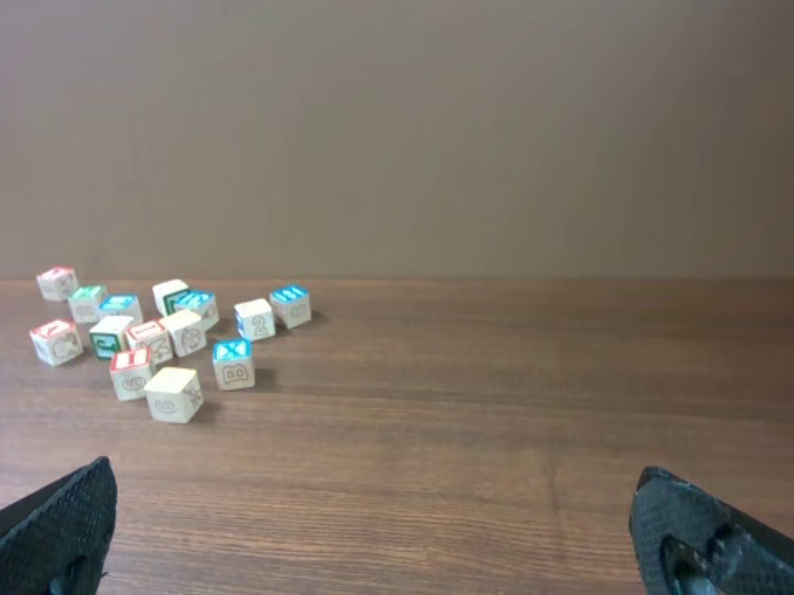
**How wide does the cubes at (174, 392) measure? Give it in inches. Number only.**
1.6

